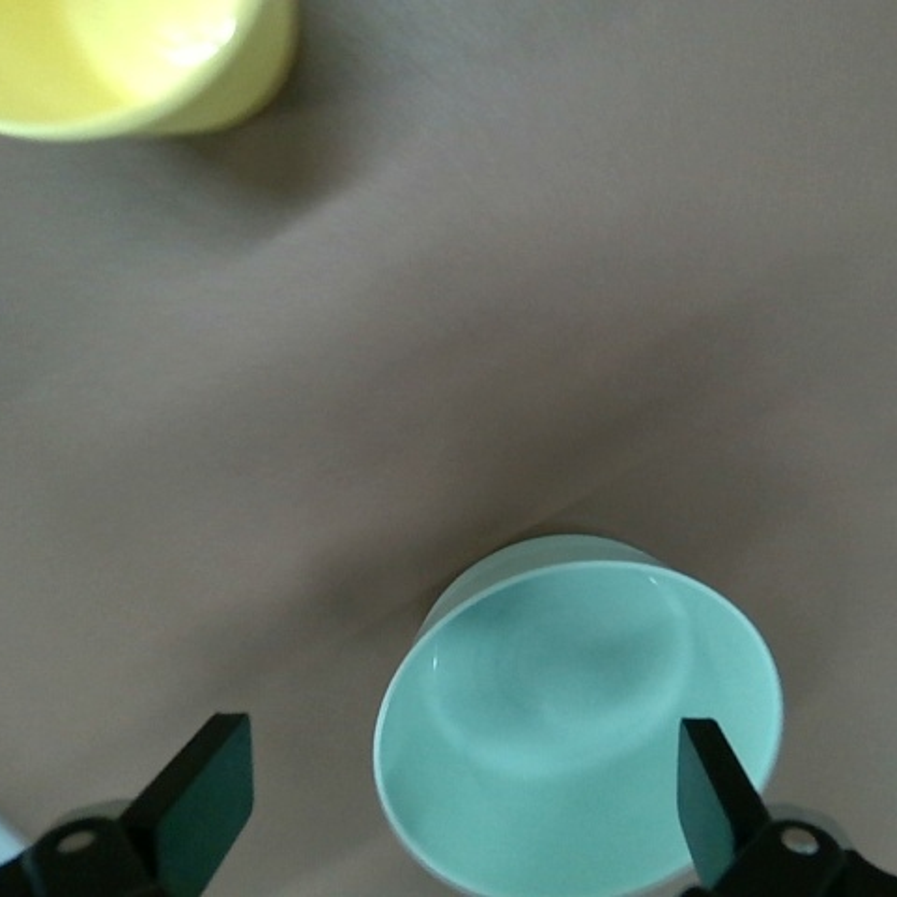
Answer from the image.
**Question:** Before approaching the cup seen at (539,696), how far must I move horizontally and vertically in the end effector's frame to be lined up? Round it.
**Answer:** 2 centimeters right; 3 centimeters down.

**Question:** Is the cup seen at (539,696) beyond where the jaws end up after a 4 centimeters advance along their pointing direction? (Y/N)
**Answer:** Y.

